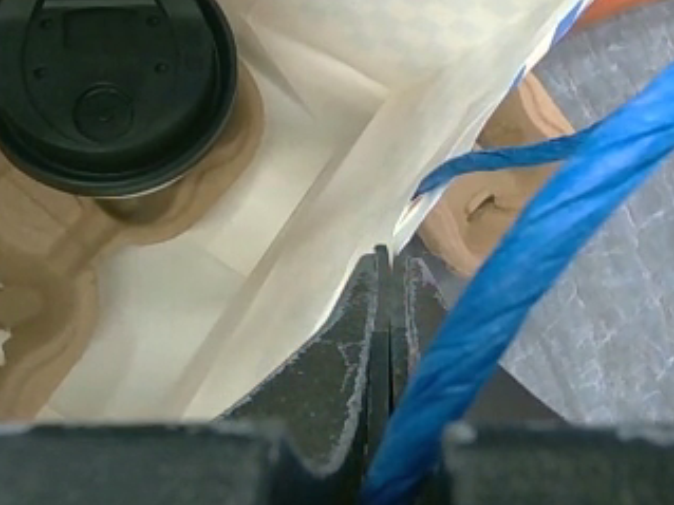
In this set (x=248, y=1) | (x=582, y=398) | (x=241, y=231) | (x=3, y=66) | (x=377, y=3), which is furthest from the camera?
(x=582, y=398)

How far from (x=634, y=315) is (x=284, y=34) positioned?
0.910ft

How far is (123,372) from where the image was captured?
0.391m

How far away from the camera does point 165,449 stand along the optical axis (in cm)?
3.5

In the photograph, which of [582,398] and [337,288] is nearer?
[337,288]

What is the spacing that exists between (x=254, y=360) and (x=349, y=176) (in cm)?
8.4

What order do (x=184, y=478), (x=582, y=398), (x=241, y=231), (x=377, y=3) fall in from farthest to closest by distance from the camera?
(x=582, y=398)
(x=241, y=231)
(x=377, y=3)
(x=184, y=478)

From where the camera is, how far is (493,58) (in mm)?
276

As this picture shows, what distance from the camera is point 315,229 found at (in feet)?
1.109

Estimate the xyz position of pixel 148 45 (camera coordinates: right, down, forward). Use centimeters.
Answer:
(-6.2, -6.9, 27.4)

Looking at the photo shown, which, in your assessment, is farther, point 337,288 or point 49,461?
point 337,288

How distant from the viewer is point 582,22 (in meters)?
0.481

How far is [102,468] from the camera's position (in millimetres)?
35

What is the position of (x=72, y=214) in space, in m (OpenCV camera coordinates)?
(-0.107, -0.016, 0.345)

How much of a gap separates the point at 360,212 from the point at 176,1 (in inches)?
3.82

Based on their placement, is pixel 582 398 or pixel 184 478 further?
pixel 582 398

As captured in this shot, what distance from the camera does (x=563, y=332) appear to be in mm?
470

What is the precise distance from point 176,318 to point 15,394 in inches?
3.32

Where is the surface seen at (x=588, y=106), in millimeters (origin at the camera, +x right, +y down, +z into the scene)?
(155, -89, 493)

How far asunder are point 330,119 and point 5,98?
0.169 meters

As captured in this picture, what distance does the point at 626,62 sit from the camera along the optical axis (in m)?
0.508

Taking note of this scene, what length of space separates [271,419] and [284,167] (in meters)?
0.344

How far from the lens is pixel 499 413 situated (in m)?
0.084
